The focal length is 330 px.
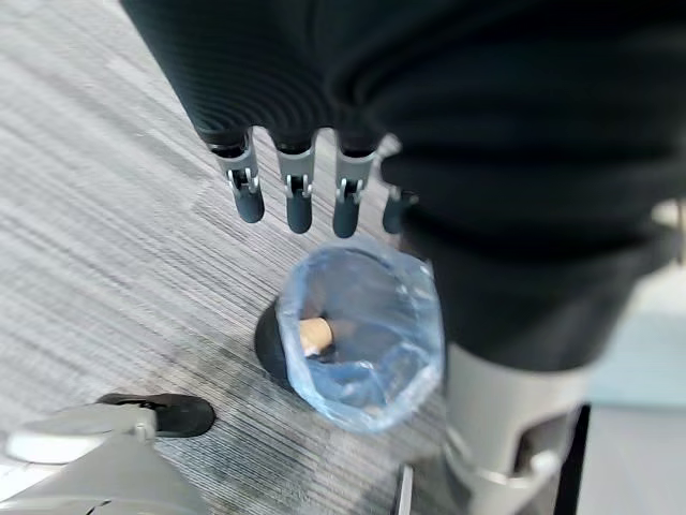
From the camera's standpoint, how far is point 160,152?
61.9cm

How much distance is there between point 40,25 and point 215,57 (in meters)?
0.822

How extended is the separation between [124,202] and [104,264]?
113 millimetres

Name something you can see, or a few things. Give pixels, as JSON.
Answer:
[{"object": "bin", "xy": [360, 333]}]

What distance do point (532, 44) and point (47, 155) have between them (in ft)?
2.427

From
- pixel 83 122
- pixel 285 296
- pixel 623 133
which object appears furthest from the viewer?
pixel 83 122

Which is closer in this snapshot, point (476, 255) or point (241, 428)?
point (476, 255)

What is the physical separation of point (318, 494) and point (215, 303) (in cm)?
40.0

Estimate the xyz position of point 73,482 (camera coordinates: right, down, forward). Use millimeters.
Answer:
(-171, 126, 206)

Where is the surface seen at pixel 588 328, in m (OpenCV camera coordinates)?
(0.044, 0.010, 0.062)

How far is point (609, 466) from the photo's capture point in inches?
31.03

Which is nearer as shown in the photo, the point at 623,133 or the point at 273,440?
the point at 623,133

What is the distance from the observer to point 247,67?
71mm

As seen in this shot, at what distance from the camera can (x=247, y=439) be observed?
0.588 m

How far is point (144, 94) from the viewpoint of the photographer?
0.628 m

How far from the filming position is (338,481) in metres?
0.642

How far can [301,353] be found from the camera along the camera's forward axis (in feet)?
1.237

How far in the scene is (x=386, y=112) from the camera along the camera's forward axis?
0.208ft
